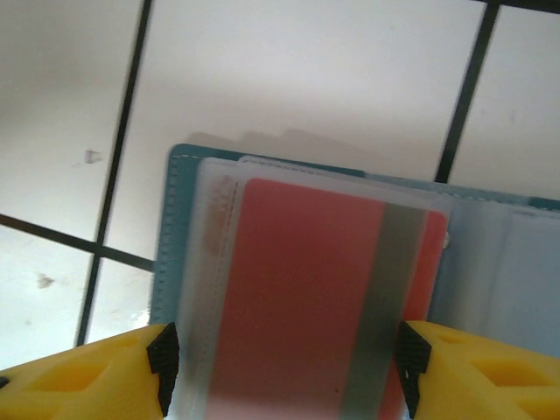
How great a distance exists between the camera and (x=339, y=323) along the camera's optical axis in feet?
0.298

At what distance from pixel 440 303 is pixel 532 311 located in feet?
0.077

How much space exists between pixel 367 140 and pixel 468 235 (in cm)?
3.9

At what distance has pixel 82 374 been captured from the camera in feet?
0.235

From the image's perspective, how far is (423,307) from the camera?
0.298 ft

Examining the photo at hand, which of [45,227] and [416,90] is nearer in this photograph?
[416,90]

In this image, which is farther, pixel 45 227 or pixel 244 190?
pixel 45 227

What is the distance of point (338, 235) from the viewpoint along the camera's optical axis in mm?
88

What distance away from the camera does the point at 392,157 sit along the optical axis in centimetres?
9.9

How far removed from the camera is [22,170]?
0.119 m

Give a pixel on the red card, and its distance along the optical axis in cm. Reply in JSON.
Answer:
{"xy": [307, 289], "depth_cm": 9.0}

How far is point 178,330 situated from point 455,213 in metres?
0.086

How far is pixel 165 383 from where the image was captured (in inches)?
3.36

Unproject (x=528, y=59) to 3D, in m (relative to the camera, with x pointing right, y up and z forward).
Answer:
(0.067, 0.042, 0.092)

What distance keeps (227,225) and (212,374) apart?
0.041 m

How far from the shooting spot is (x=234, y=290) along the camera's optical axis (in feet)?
0.300

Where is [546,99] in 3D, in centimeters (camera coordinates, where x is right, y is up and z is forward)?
(7.2, 3.1, 9.2)
